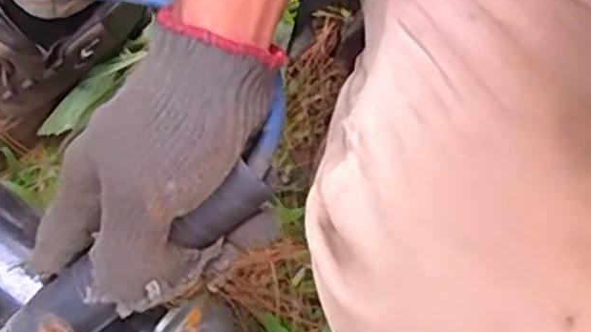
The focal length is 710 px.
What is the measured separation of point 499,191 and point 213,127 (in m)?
0.110

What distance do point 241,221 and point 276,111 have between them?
0.183ft

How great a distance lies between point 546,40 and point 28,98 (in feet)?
1.394

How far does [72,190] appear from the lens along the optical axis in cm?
32.6

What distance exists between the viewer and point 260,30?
322 millimetres

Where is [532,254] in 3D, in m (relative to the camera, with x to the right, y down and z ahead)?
(0.072, 0.027, 0.248)

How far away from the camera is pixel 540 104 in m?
0.287

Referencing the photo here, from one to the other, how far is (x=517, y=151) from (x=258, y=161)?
0.116 metres

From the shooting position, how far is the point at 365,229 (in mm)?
281

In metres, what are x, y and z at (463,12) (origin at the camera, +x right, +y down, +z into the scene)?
(0.071, -0.068, 0.333)

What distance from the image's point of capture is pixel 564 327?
9.41 inches

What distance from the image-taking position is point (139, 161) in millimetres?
291

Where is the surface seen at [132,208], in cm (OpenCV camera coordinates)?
(-6.8, 1.8, 29.2)

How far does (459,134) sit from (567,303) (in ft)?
0.238

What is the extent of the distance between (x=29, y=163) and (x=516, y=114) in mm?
476

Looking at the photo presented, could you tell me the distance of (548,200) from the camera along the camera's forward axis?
0.259m

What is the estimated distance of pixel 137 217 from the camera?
29.4cm

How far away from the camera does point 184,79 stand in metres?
0.299
